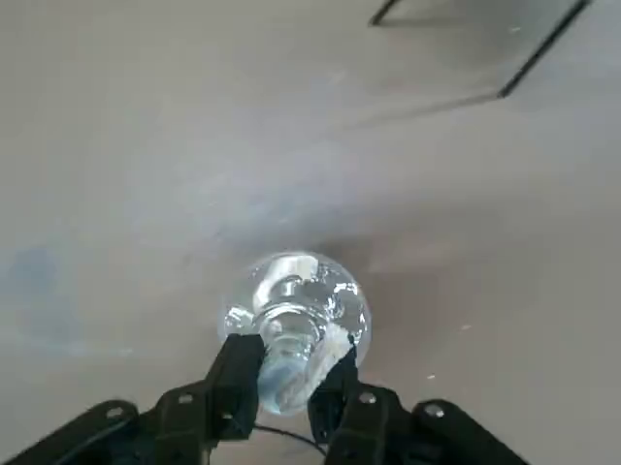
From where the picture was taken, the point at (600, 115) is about 29.4 centimeters away.
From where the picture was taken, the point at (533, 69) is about 29.0 centimeters away.
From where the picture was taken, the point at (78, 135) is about 29.1 centimeters away.
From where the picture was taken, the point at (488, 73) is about 29.1 centimeters away.
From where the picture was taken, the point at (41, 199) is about 29.5 centimeters away.
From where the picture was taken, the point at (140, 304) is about 30.3 centimeters away.
